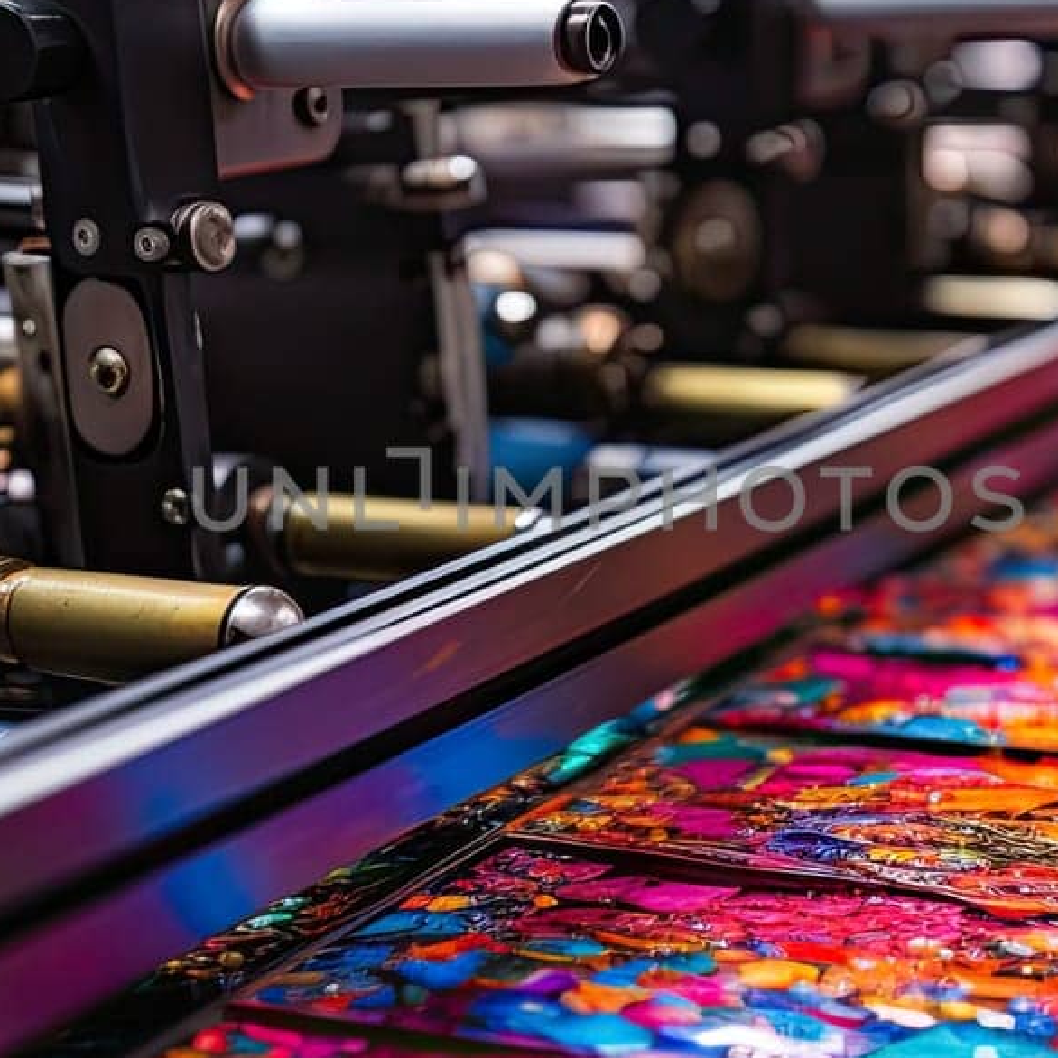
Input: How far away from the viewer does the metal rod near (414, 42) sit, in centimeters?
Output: Approx. 97.5 cm.
